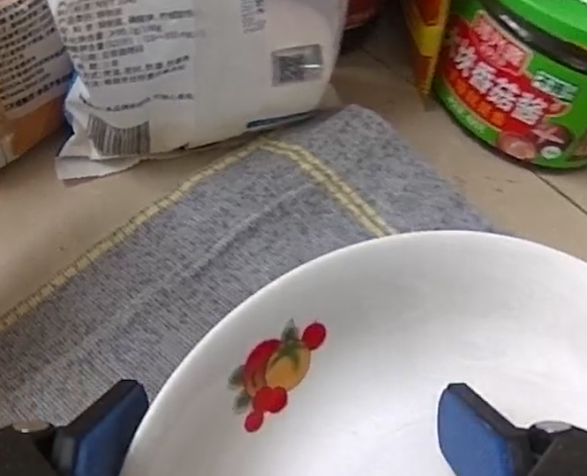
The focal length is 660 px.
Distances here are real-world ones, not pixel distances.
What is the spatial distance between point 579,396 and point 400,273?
0.06m

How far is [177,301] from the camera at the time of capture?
215 millimetres

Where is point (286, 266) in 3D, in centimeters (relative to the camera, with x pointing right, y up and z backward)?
(-0.2, -1.0, -22.7)

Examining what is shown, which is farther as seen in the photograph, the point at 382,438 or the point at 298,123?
the point at 298,123

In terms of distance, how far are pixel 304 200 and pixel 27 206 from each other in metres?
0.10

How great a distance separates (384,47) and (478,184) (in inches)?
3.35

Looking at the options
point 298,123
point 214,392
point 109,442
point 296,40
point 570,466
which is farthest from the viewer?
point 298,123

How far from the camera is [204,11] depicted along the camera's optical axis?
200 millimetres

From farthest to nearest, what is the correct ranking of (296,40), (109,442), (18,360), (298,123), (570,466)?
1. (298,123)
2. (296,40)
3. (18,360)
4. (109,442)
5. (570,466)

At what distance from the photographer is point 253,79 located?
0.22m

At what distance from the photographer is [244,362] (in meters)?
0.14

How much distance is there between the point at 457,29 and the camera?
0.830 feet

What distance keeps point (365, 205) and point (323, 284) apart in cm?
9.1

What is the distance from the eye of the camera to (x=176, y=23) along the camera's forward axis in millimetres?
199

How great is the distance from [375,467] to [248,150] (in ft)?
0.44

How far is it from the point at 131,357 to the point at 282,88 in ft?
0.35

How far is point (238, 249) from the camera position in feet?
0.74

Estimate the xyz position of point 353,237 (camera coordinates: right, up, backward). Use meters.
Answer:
(0.021, 0.000, -0.235)

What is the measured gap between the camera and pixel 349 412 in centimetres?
15.6

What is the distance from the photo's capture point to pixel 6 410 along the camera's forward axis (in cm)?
18.7

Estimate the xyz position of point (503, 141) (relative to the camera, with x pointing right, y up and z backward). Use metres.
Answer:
(0.087, 0.040, -0.263)

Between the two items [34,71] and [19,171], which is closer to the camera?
[34,71]

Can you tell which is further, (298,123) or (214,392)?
(298,123)
